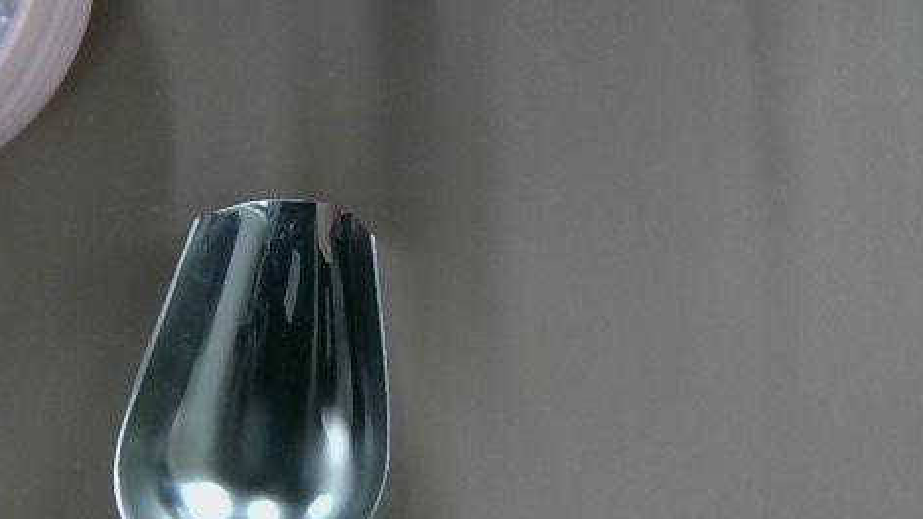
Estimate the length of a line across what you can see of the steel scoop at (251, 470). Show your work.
True size: about 9.5 cm
Opposite edges: (115, 470), (387, 470)
Apparent size = 387 - 115 = 272 px
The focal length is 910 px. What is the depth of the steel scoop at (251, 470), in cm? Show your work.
Distance = focal length * true size / apparent size = 910 * 9.5 / 272 = 31.8 cm
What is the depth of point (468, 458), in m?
0.356
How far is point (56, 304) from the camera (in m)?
0.359
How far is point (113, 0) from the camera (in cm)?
36.2
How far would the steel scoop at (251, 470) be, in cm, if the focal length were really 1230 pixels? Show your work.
Distance = focal length * true size / apparent size = 1230 * 9.5 / 272 = 43.0 cm
